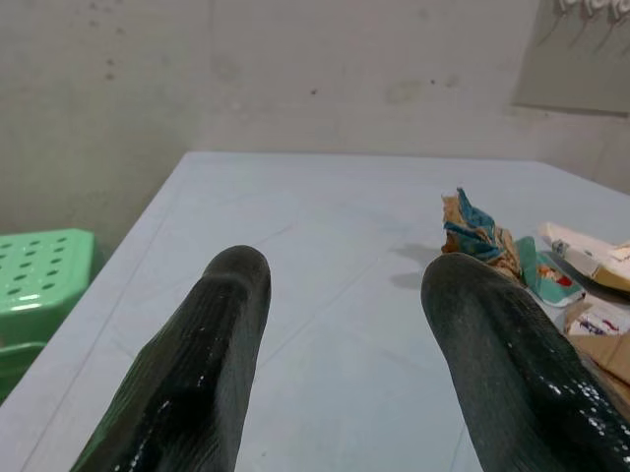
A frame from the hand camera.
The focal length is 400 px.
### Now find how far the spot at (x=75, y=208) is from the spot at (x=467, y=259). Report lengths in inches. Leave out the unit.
37.8

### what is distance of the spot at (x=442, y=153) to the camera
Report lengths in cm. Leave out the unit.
91.5

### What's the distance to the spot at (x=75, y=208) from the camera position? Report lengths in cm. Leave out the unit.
86.8

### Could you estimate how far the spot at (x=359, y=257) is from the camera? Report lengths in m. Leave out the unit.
0.384

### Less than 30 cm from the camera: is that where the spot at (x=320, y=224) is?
no

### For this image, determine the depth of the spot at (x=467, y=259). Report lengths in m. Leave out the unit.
0.097

